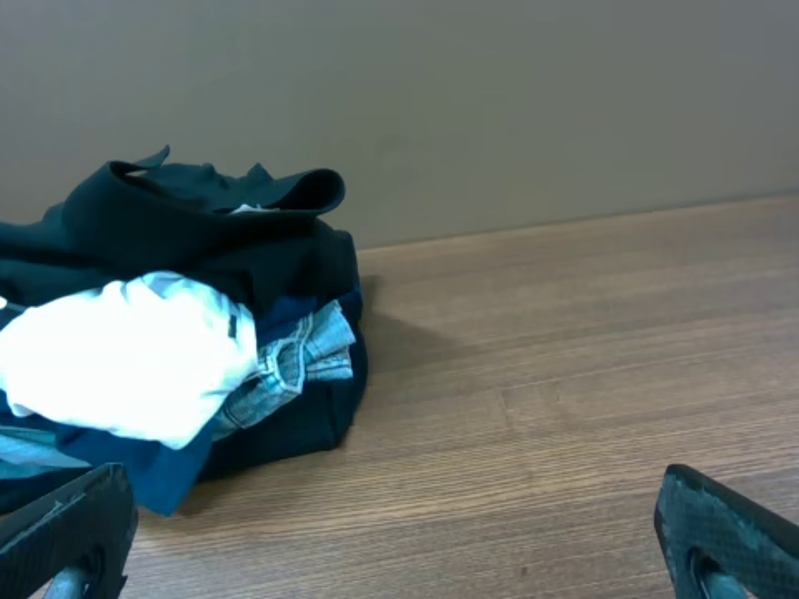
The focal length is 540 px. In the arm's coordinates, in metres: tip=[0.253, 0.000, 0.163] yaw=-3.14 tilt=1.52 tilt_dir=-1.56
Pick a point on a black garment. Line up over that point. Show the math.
Black garment: pixel (135, 225)
Spot straight below the gripper: below the picture
Offset right in the picture ≈ -0.147 m
Offset up in the picture ≈ 0.208 m
Picture right, in the arm's axes = (cos(yaw), sin(yaw)) = (cos(-3.14), sin(-3.14)) = (-1.000, -0.002)
Picture up, in the arm's axes = (-sin(yaw), cos(yaw)) = (0.002, -1.000)
Move = offset right × picture right + offset up × picture up = -0.147 × (-1.000, -0.002) + 0.208 × (0.002, -1.000) = (0.147, -0.208) m
New position = tip + move = (0.253, 0.000) + (0.147, -0.208) = (0.400, -0.208) m
Length of the move = √(0.147² + (-0.208)²) = 0.255 m
Lined up before the move (within 0.02 m)? 0.255 ≥ 0.02, so no
